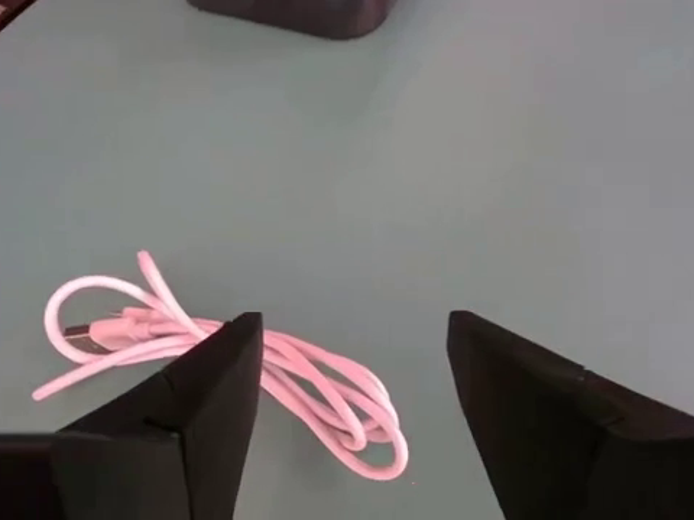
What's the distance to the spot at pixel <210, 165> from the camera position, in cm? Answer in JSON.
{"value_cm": 20.3}
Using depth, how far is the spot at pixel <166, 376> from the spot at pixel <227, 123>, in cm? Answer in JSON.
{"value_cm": 16.8}
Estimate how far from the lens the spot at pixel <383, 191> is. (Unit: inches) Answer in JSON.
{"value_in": 7.6}
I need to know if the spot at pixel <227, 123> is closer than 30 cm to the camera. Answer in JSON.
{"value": true}
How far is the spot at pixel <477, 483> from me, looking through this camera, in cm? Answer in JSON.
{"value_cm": 13.9}
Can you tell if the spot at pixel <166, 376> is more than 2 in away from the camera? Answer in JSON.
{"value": true}
